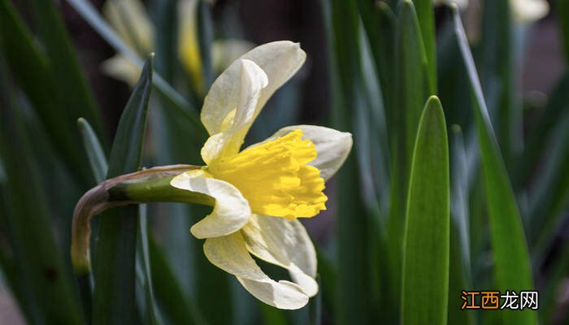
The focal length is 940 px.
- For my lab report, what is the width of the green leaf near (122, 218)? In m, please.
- Somewhere near 0.01 m.
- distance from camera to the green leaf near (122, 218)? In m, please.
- 0.29 m or so.
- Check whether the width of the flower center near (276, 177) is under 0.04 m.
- yes
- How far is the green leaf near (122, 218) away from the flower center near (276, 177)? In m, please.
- Just about 0.05 m.
